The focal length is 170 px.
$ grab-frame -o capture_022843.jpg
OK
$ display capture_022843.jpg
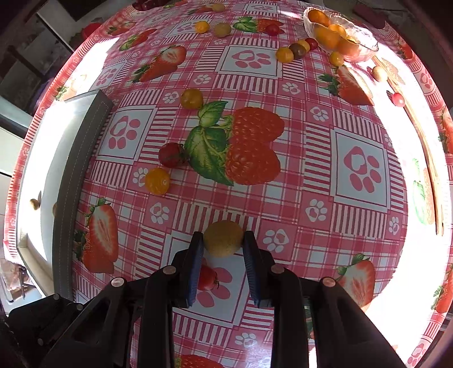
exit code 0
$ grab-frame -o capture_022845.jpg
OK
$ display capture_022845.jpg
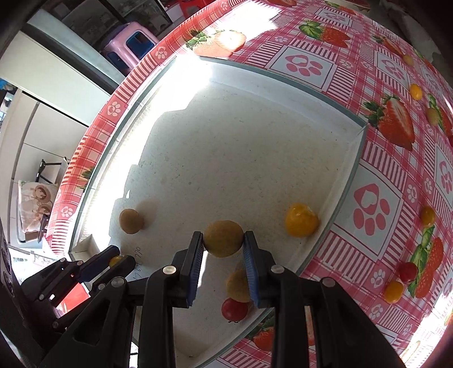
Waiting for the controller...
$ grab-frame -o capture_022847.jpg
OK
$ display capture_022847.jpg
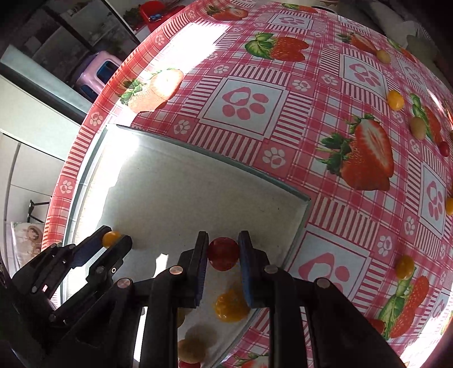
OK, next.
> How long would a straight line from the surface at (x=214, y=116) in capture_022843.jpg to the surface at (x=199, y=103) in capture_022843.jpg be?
0.8 inches
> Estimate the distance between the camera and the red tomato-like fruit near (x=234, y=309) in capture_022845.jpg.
4.5 inches
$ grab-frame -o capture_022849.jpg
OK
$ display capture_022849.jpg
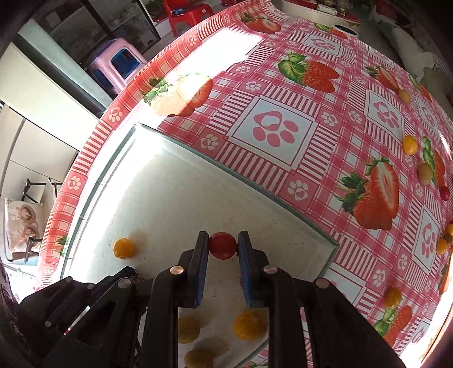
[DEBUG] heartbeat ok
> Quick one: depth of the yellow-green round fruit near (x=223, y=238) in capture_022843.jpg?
4.4 inches
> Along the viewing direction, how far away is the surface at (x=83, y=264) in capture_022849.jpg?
6.3 inches
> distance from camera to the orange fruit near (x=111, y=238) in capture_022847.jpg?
5.5 inches
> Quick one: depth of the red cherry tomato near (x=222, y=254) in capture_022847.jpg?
4.3 inches
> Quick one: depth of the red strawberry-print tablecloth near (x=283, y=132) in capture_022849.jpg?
6.2 inches
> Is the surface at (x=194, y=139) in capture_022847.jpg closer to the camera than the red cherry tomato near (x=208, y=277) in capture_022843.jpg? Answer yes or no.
no
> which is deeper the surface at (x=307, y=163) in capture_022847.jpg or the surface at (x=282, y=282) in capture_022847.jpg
the surface at (x=307, y=163) in capture_022847.jpg
